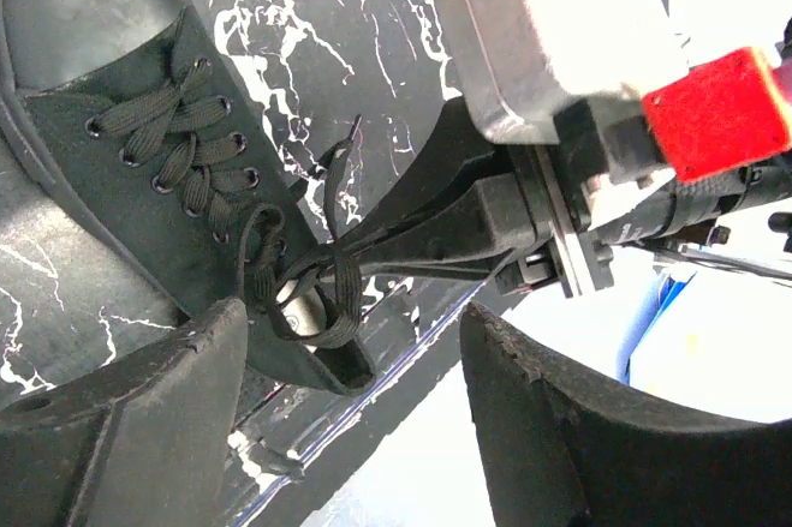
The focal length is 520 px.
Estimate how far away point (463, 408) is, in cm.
50.6
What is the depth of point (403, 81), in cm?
34.2
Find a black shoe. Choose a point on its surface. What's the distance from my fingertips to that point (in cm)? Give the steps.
Where the fingertips would meet: pixel (351, 305), depth: about 14.9 cm
Black shoe: pixel (134, 133), depth: about 19.6 cm
Ahead = object depth - fingertip depth = 19.6 - 14.9 = 4.7 cm
Right of the fingertips: about -8.3 cm
Down from the fingertips: about -5.9 cm
Distance = sqrt(ahead^2 + right^2 + down^2) = sqrt(4.7^2 + (-8.3)^2 + (-5.9)^2) = 11.2 cm
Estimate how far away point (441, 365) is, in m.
0.46
